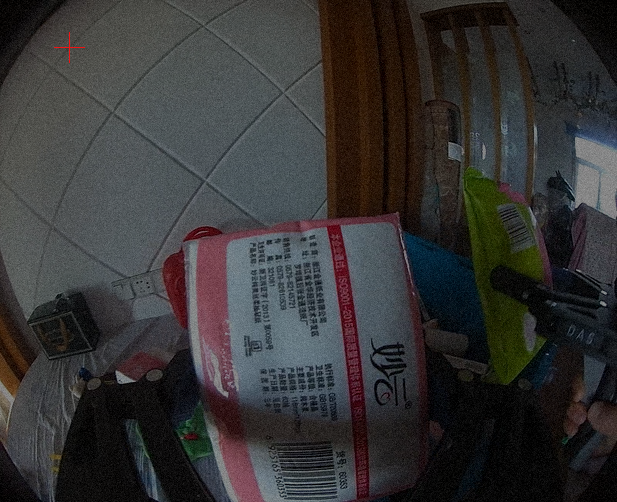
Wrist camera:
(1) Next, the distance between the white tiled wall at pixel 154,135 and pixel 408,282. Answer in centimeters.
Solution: 76.2
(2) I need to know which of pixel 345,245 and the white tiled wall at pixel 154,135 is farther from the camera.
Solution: white tiled wall at pixel 154,135
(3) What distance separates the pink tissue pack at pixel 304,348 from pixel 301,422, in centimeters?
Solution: 2.7
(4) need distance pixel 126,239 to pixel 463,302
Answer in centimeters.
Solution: 89.8
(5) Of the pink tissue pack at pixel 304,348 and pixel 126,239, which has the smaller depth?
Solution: pink tissue pack at pixel 304,348
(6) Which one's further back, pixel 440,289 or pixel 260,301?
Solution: pixel 440,289
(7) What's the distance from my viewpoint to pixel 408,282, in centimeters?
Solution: 7.8
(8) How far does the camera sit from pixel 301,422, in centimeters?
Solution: 6.7
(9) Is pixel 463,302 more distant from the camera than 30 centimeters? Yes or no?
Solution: Yes
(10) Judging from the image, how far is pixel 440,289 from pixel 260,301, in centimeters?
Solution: 45.3
